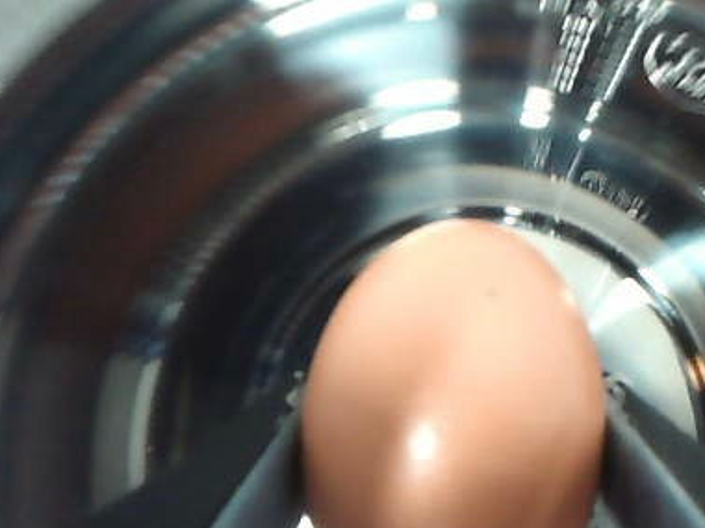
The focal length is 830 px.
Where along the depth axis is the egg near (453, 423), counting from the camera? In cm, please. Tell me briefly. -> The distance from the camera to the egg near (453, 423) is 9.6 cm.
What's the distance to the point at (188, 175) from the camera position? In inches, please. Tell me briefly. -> Seen from the camera, the point at (188, 175) lies at a depth of 8.5 in.
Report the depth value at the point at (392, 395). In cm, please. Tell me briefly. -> The camera sees the point at (392, 395) at a depth of 10.1 cm.
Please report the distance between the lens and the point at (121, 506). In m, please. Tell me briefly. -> From the viewpoint of this photo, the point at (121, 506) is 0.092 m away.
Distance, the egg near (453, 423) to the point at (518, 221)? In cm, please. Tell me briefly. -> The 3D distance between the egg near (453, 423) and the point at (518, 221) comes to 17.6 cm.
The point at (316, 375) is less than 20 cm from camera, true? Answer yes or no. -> Yes
